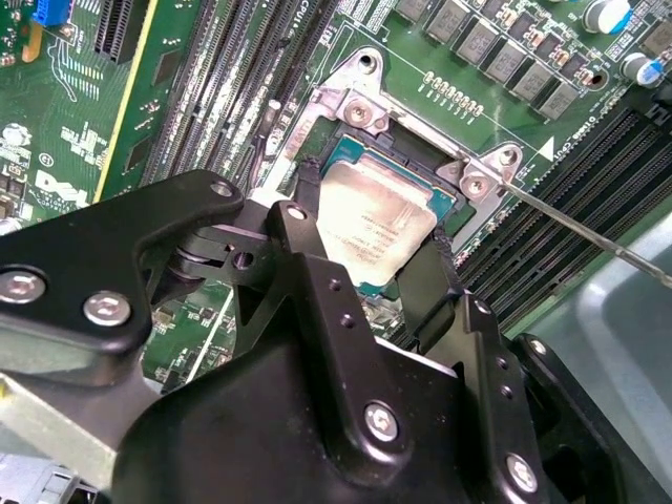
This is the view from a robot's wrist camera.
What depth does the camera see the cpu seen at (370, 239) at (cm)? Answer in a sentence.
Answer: The range from the camera to the cpu seen at (370, 239) is 15.0 cm.
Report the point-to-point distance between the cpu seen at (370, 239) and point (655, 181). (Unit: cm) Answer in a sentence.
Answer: The direct distance between the cpu seen at (370, 239) and point (655, 181) works out to 9.8 cm.
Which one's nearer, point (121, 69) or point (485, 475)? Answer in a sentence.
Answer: In the comparison between point (121, 69) and point (485, 475), the closer to the camera is point (485, 475).
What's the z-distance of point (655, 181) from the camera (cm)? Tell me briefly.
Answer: The photo places point (655, 181) at a depth of 13.8 cm.
